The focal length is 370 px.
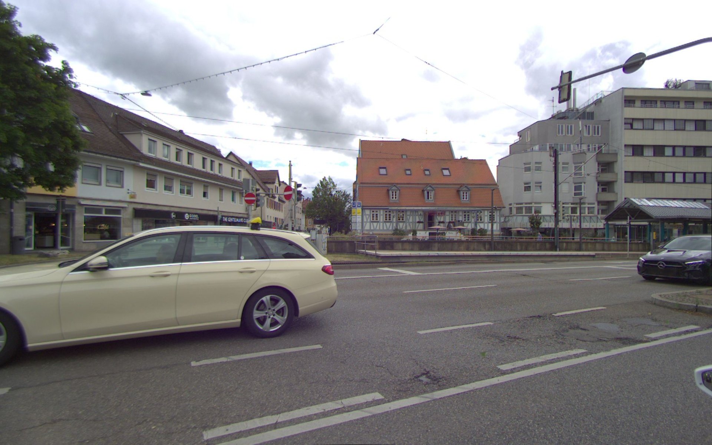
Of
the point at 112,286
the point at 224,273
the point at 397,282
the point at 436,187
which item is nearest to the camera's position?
the point at 112,286

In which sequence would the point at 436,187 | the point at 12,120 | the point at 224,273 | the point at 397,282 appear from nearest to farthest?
1. the point at 224,273
2. the point at 397,282
3. the point at 12,120
4. the point at 436,187

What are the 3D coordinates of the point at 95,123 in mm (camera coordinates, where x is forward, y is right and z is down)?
(28731, -20727, -7714)

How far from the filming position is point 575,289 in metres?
8.94

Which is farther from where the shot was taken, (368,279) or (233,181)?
(233,181)

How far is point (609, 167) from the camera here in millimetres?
55881

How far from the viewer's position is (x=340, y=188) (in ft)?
197

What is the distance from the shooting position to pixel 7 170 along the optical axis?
17.7 metres

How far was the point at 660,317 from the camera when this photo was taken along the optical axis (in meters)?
6.14

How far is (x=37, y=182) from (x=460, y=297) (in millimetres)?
21978

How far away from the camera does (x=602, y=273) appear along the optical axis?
40.4 feet

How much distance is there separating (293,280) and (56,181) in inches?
786

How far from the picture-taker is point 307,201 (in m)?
60.2

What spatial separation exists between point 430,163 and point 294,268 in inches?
1875

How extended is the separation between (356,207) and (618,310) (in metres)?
33.7

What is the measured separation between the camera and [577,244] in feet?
94.9

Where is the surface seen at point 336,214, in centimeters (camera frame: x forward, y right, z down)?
(5692, -339, -166)

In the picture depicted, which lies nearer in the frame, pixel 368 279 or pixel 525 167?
pixel 368 279

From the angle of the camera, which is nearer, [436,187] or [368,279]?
[368,279]

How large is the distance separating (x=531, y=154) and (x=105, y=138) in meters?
52.8

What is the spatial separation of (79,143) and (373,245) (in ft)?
52.3

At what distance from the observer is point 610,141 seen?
2165 inches

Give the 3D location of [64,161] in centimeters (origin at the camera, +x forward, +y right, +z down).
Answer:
(1843, -1485, -309)
